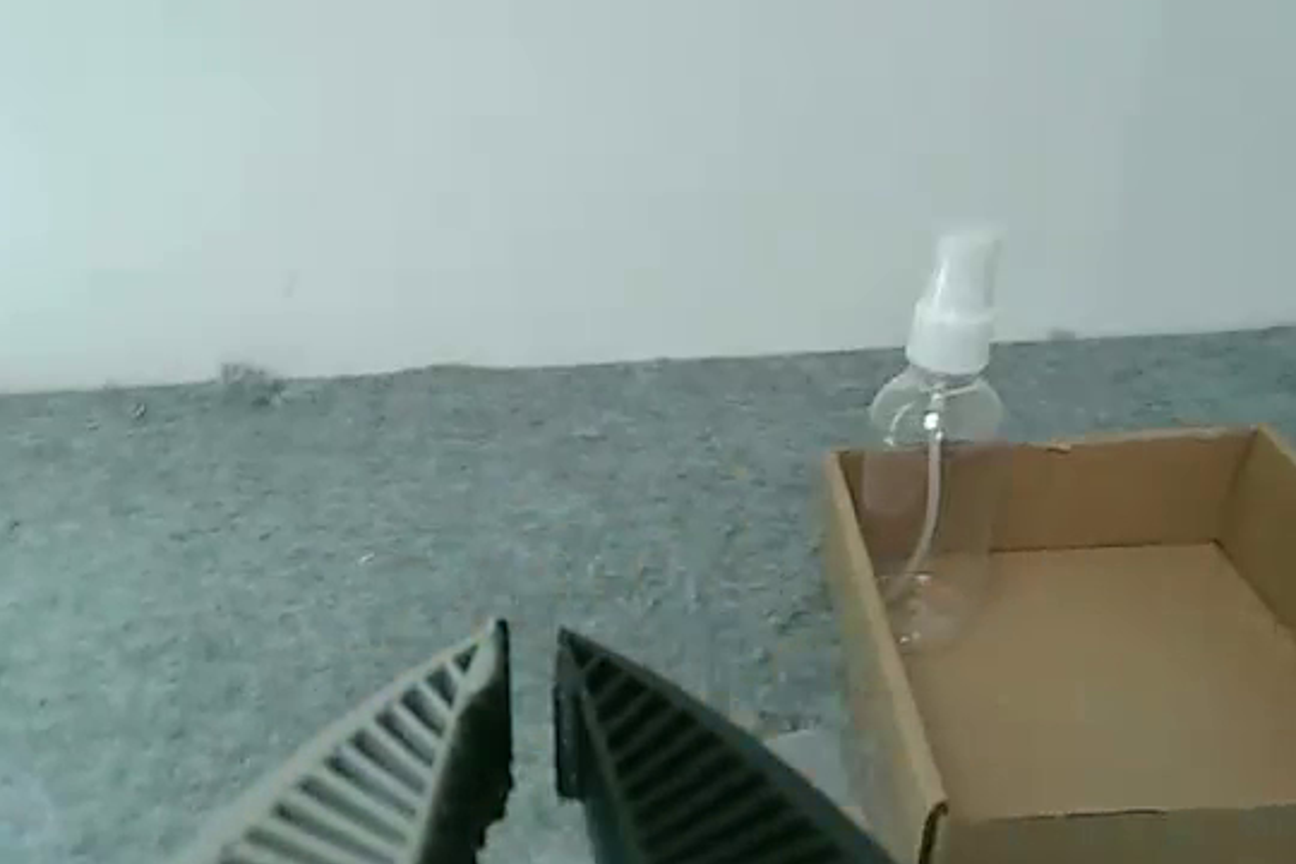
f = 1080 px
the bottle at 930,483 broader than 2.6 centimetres Yep
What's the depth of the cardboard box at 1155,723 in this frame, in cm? 34.1 centimetres
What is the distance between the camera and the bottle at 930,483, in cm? 34.0 centimetres
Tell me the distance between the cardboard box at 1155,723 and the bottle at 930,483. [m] 0.103 metres
